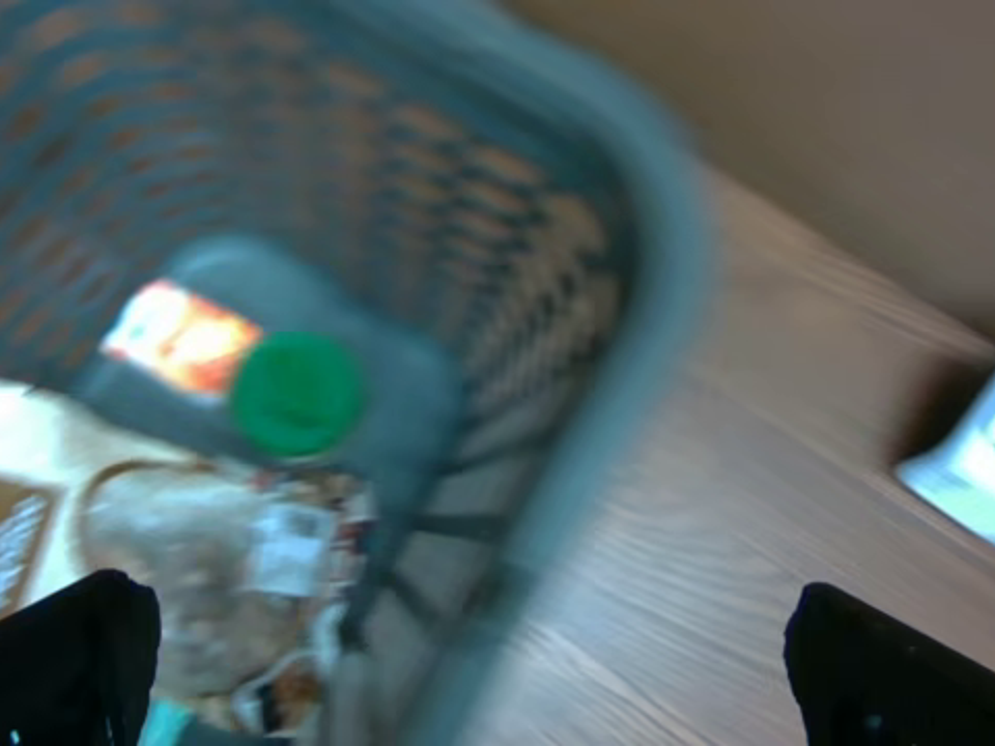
Which way is the white barcode label from the gripper, left or right?
Answer: left
After going 130 millimetres forward, am I still short of the white barcode label?
Answer: yes
